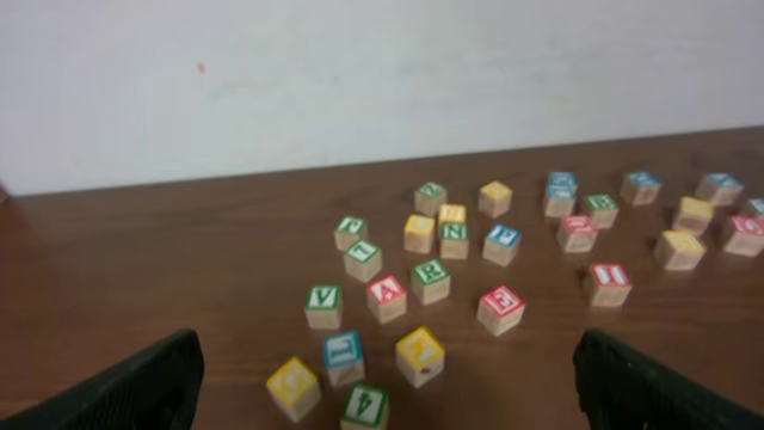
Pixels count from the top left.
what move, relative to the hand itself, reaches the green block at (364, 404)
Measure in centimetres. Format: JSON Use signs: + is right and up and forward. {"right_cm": -1.5, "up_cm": -18.4, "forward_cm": 12.8}
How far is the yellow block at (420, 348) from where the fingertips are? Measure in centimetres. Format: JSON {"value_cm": 24.6}
